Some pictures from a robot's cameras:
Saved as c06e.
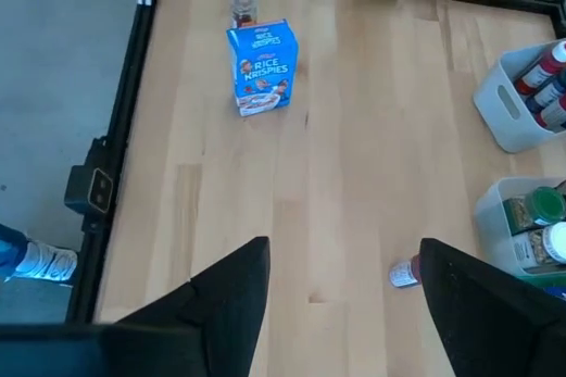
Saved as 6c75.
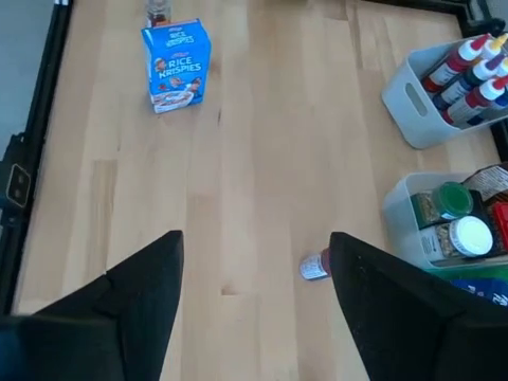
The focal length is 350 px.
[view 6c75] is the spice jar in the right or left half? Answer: right
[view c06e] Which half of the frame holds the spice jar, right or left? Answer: right
